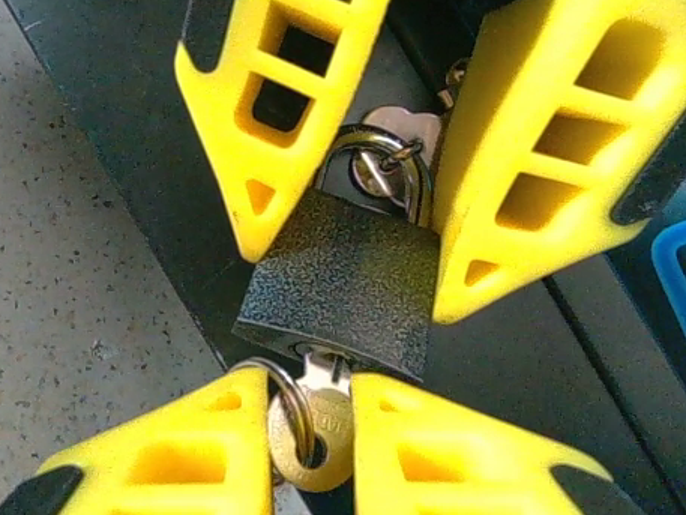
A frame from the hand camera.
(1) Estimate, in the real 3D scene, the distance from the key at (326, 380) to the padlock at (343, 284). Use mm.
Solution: 15 millimetres.
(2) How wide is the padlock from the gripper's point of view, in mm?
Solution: 26 millimetres.
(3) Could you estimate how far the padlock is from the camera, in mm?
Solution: 95 millimetres.
